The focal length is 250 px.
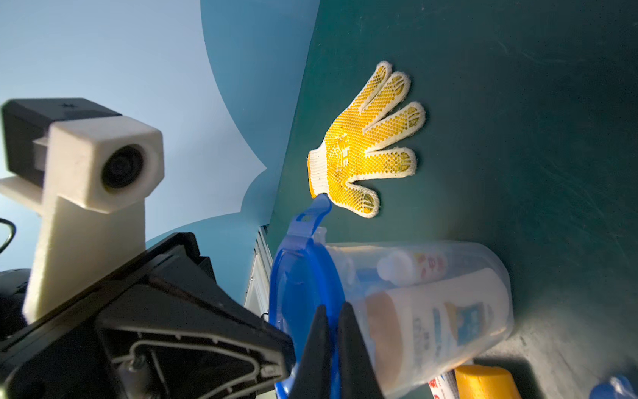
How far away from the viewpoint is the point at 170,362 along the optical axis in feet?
0.39

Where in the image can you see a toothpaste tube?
(412, 265)

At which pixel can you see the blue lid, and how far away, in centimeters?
[298,290], 12.5 centimeters

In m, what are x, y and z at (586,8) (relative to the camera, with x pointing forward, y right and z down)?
(0.137, 0.160, -0.106)

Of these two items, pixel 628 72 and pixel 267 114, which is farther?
pixel 267 114

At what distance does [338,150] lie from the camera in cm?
36.1

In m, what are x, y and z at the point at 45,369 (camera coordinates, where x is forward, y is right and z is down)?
(0.096, -0.093, 0.054)

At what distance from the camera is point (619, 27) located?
12.6cm

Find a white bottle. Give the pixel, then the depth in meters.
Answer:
(436, 318), 0.130 meters

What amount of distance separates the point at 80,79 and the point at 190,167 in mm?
214

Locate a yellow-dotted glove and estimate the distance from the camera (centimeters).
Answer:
(361, 149), 31.6 centimeters

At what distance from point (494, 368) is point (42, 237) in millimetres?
246

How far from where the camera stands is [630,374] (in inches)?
5.06

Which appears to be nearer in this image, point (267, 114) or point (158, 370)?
point (158, 370)

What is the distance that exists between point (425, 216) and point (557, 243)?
0.315 feet

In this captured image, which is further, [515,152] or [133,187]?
[515,152]

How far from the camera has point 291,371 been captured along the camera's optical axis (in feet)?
0.38

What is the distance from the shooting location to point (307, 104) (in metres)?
0.48

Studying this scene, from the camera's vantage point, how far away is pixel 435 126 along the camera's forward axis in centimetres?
22.8

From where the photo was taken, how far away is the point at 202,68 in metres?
0.47
